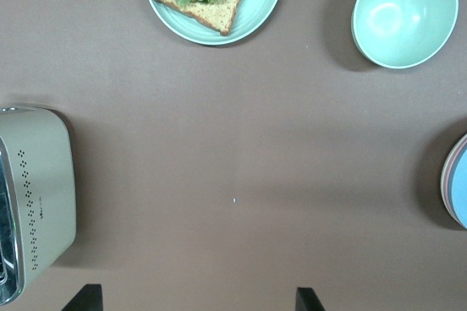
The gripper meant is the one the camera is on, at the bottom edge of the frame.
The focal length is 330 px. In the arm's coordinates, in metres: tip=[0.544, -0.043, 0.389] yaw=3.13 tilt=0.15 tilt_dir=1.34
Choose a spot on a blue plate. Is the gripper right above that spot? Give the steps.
Blue plate: at (260, 0)
Going straight down, the gripper lands at: (221, 164)
Offset right in the picture: about 0.061 m
Offset up in the picture: about 0.242 m
Picture right, in the arm's axes = (cos(yaw), sin(yaw)) = (cos(3.13), sin(3.13)) = (-1.000, 0.012)
Picture up, in the arm's axes = (-sin(yaw), cos(yaw)) = (-0.012, -1.000)
Move = offset right * picture right + offset up * picture up = 0.061 * (-1.000, 0.012) + 0.242 * (-0.012, -1.000) = (-0.064, -0.241) m
Target = tip + move = (0.544, -0.043) + (-0.064, -0.241) = (0.480, -0.284) m
Length of the move = sqrt((-0.064)^2 + (-0.241)^2) = 0.249 m
Lined up (within 0.02 m)? 0.249 >= 0.02, so no
